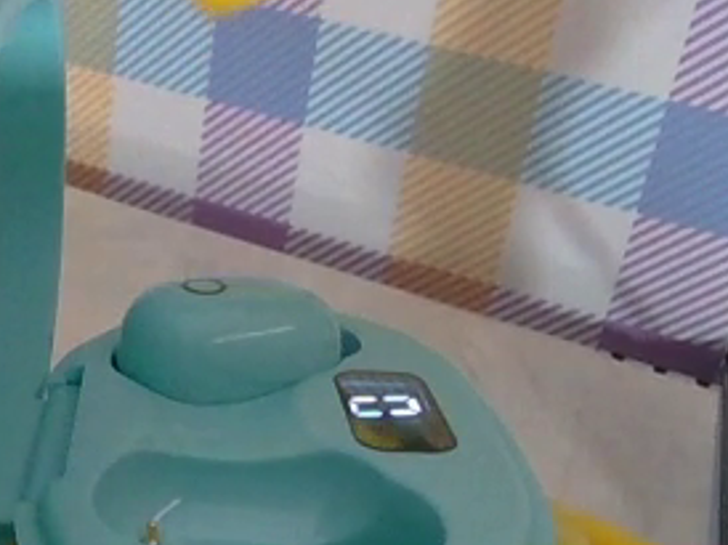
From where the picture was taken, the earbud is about 9.0 cm away.
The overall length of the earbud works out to 2.0 cm.
